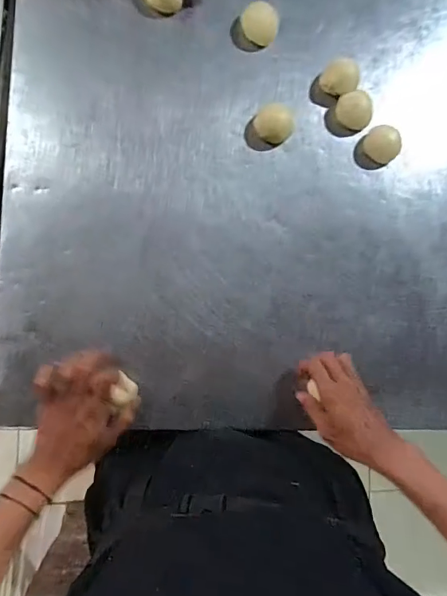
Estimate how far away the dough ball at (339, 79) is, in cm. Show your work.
Opposite edges: (319, 77), (360, 77)
Real size: about 6.0 cm
Apparent size = 360 - 319 = 41 px
Focal length: about 400 px
Depth = focal length * real size / apparent size = 400 * 6.0 / 41 = 58.5 cm
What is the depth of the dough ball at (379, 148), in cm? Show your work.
Opposite edges: (381, 125), (381, 166)
Real size: about 6.2 cm
Apparent size = 166 - 125 = 41 px
Depth = focal length * real size / apparent size = 400 * 6.2 / 41 = 60.5 cm
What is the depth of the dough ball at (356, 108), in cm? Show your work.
Opposite edges: (356, 90), (356, 132)
Real size: about 6.2 cm
Apparent size = 132 - 90 = 42 px
Depth = focal length * real size / apparent size = 400 * 6.2 / 42 = 59.0 cm
